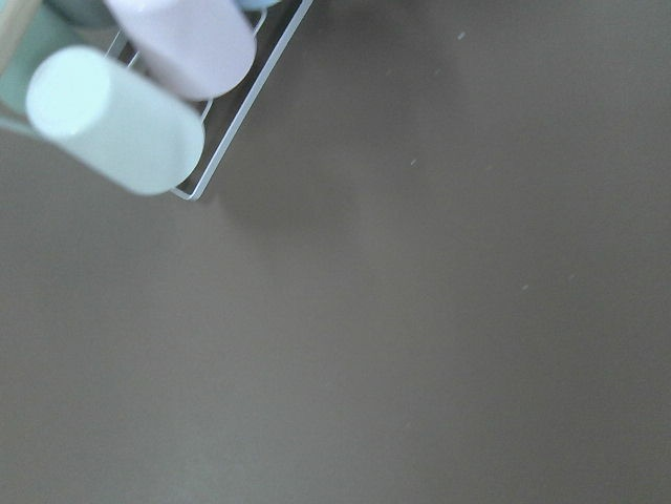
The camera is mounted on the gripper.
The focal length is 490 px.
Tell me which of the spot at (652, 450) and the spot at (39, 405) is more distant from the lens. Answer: spot at (39, 405)
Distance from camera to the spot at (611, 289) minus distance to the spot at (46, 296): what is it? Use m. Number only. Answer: -0.057
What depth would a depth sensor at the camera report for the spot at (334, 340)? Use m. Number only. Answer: 0.376
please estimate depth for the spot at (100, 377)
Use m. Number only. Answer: 0.397
